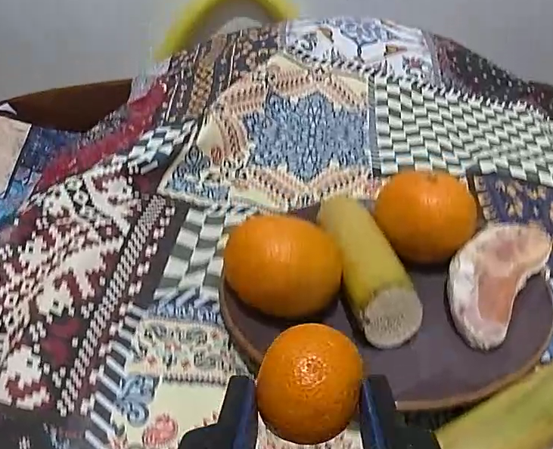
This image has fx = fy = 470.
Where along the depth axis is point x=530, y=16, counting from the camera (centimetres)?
Point x=530, y=16 sits about 128.0 centimetres away.
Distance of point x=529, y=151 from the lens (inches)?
I'd say 16.3 inches.
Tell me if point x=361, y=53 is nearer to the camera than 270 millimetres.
no
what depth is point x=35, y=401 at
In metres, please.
Point x=35, y=401 sits about 0.188 metres away.
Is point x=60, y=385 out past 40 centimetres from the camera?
no
